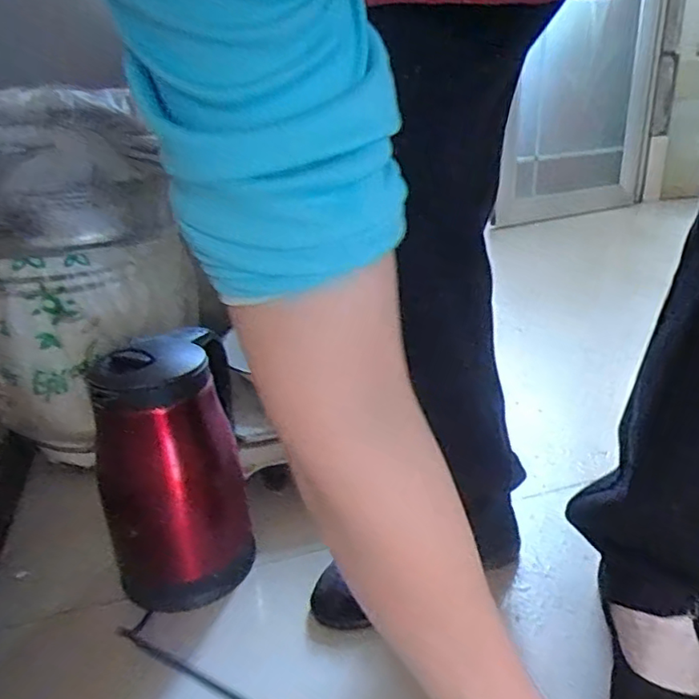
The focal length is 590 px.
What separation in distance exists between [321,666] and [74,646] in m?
0.252

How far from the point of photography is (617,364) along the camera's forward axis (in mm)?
2553

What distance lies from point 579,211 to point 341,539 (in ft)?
8.656

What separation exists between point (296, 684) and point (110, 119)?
58.0cm

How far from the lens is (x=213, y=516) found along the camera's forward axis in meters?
0.620

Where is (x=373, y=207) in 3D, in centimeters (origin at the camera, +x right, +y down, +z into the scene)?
(0.9, -5.5, 22.8)

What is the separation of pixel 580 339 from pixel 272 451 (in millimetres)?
2139

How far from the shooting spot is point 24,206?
0.569 metres

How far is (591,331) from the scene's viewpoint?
2.586 meters

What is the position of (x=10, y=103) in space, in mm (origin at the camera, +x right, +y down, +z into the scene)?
(-285, -207, 495)

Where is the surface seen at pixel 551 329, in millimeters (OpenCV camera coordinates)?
(860, -84, 2510)

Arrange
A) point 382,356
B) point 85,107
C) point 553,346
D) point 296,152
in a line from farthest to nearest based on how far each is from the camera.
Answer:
1. point 553,346
2. point 85,107
3. point 382,356
4. point 296,152

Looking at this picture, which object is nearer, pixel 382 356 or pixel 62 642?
pixel 382 356

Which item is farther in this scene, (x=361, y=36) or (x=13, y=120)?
(x=13, y=120)

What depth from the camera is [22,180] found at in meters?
0.548

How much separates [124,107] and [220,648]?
0.548 meters

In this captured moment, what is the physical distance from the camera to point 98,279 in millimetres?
699

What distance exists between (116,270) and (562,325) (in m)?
2.178

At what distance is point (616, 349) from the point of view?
258.7 centimetres

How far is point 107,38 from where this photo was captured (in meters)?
0.714

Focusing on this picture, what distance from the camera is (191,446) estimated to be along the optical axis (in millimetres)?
581

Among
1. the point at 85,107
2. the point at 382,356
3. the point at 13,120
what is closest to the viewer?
the point at 382,356

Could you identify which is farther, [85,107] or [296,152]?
[85,107]
